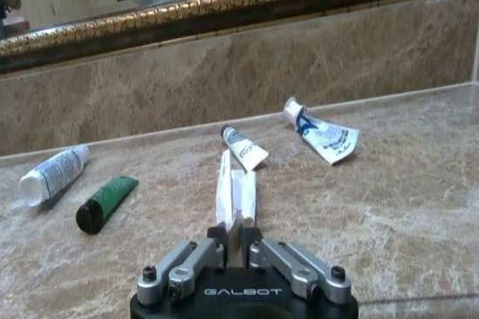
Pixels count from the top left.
- Longest side of the white tube seen at [52, 175] — how long (cm)? Roughly is fine.
= 13
- How far from the camera would you say the white tube seen at [52, 175] is (cm)? Roughly is fine.
= 39
